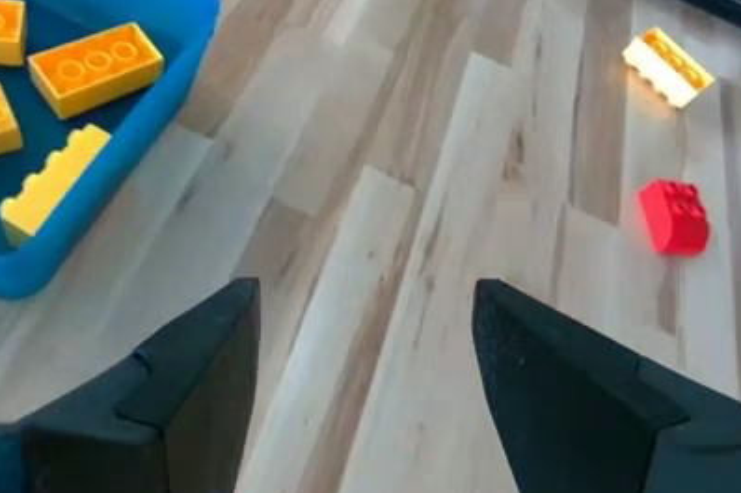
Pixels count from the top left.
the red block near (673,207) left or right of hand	Right.
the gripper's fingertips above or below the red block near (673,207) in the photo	Below.
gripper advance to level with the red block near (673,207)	10.8 inches.
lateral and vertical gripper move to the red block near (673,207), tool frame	8.6 inches right, 3.2 inches down.
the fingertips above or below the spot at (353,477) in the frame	Above.
